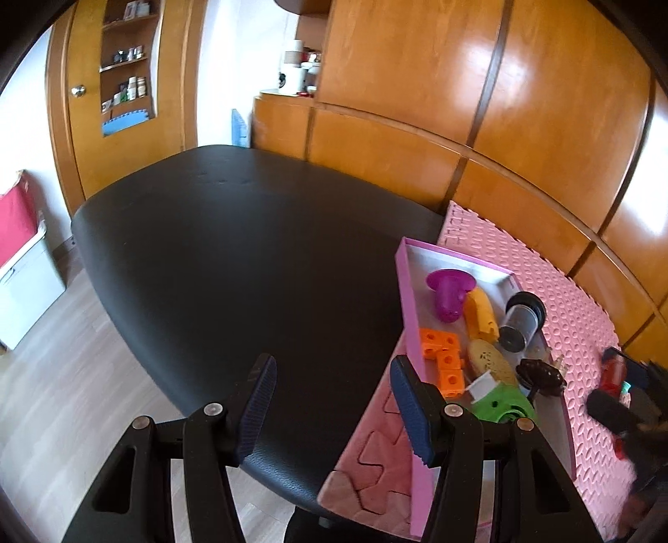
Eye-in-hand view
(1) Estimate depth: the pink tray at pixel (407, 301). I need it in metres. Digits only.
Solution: 0.230
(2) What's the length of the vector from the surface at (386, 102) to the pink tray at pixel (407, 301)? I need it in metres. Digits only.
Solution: 0.479
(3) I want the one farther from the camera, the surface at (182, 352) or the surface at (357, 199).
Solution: surface at (357, 199)
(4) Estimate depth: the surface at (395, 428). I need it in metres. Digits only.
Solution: 0.173
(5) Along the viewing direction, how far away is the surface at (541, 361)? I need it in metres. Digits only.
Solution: 0.175
